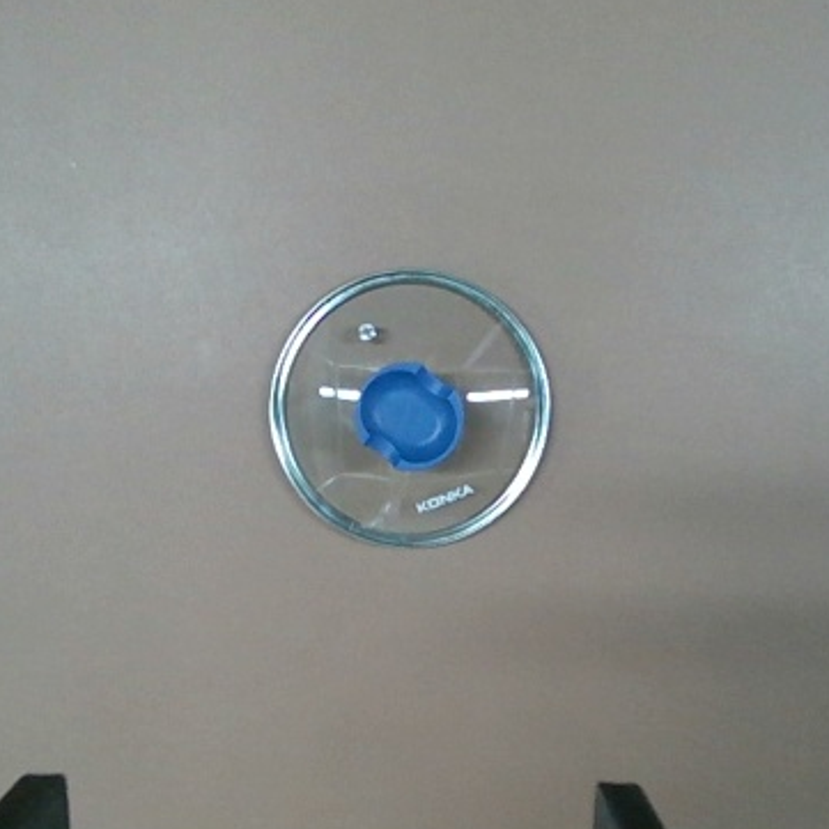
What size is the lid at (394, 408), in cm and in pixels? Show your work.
Actual size ≈ 17.5 cm
Edge pixels: (269, 408), (549, 408)
Apparent size = 549 − 269 = 280 px
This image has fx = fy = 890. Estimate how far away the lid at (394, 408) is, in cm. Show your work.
Depth = focal length × actual size / apparent size = 890 × 17.5 / 280 = 55.6 cm
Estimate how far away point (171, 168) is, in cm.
54.0
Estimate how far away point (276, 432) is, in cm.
55.9
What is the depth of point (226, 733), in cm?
59.4
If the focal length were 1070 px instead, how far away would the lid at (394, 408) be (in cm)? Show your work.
Depth = focal length × actual size / apparent size = 1070 × 17.5 / 280 = 66.9 cm
